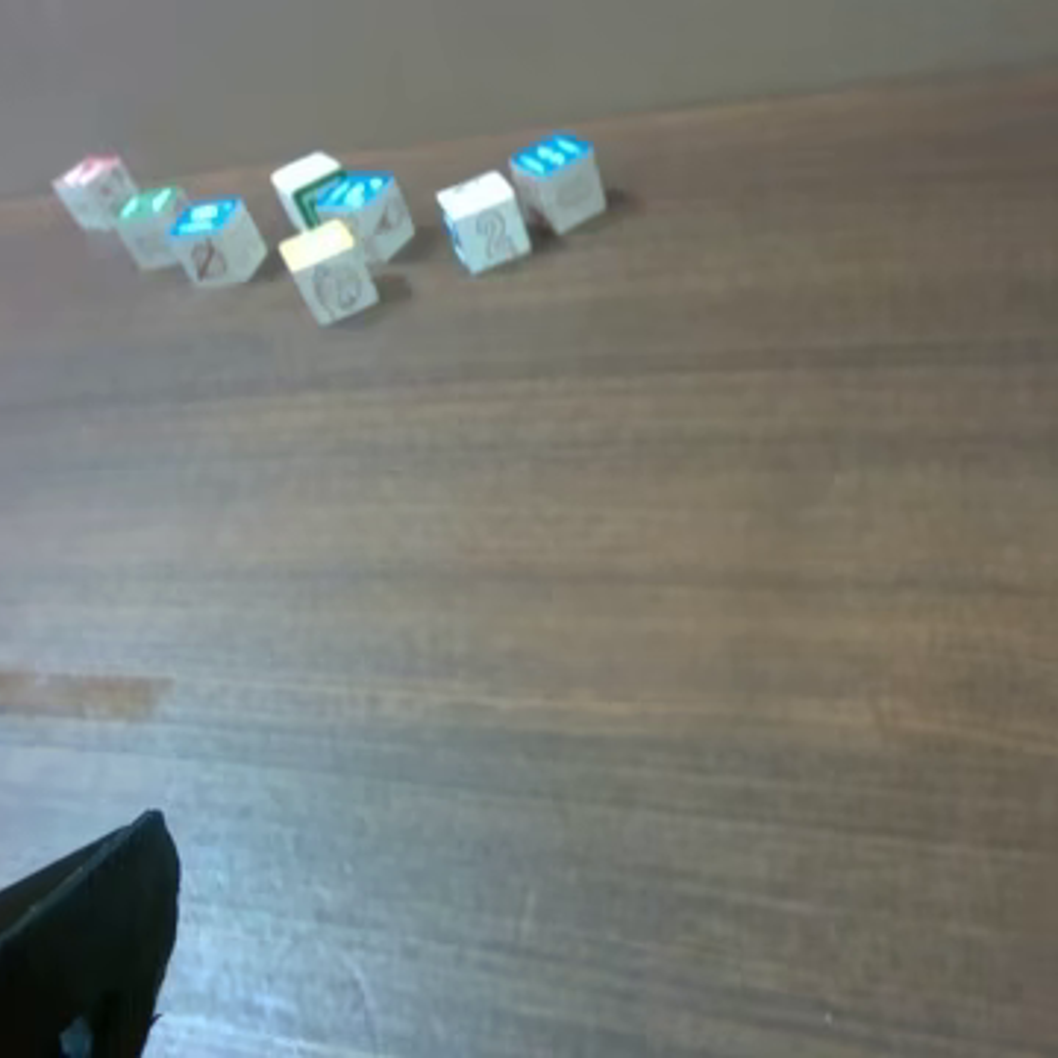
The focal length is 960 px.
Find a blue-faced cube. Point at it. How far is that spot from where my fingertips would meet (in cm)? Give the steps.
Where the fingertips would meet: at (634, 877), depth: about 9.5 cm
Blue-faced cube: at (218, 245), depth: about 46.0 cm
Forward = object depth - fingertip depth = 46.0 - 9.5 = 36.5 cm
Right of the fingertips: about -20.2 cm
Down from the fingertips: about -17.1 cm
Total distance = sqrt(forward^2 + right^2 + down^2) = sqrt(36.5^2 + (-20.2)^2 + (-17.1)^2) = 45.1 cm
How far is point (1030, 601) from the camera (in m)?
0.254
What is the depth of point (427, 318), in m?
0.415
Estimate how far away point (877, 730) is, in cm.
23.7
